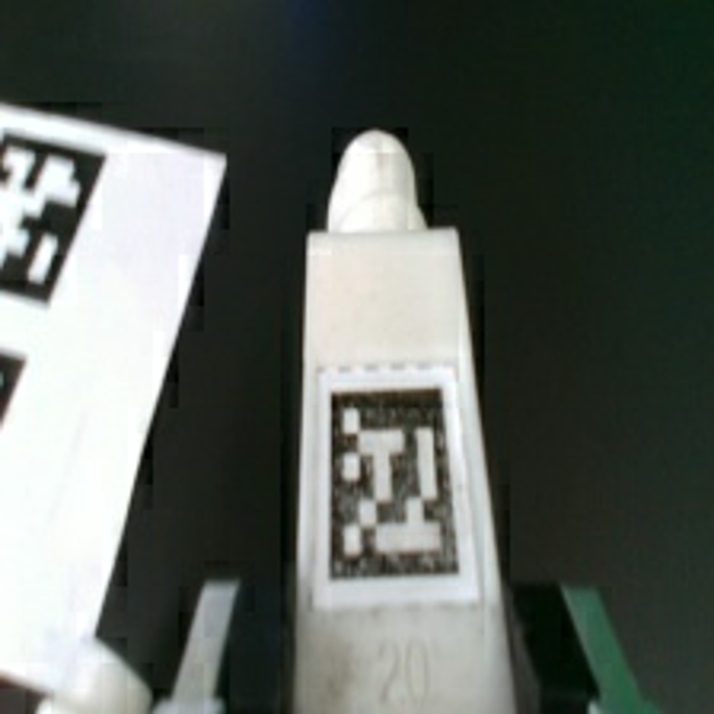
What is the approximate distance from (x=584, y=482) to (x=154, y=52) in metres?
0.212

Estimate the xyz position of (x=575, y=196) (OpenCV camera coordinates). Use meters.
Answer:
(0.090, -0.037, 0.213)

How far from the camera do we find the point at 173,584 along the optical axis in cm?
15.1

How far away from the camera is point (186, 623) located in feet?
0.483

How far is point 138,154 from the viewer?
21.2 centimetres

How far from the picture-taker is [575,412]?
0.176m

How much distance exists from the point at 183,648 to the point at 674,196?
21.4 cm

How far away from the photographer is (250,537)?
15.7 centimetres

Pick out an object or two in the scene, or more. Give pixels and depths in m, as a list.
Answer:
- marker board [90, 304]: 0.185 m

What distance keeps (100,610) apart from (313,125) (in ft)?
0.446

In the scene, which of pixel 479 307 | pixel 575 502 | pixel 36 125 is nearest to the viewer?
pixel 575 502

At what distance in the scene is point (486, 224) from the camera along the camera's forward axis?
20.6 cm

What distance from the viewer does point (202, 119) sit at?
0.222m

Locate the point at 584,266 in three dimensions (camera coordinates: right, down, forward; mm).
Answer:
(88, -19, 200)

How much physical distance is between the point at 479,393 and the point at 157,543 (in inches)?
4.31

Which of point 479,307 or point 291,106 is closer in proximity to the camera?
point 479,307

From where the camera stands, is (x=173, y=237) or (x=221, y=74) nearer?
(x=173, y=237)

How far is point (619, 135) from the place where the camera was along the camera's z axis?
22.7cm
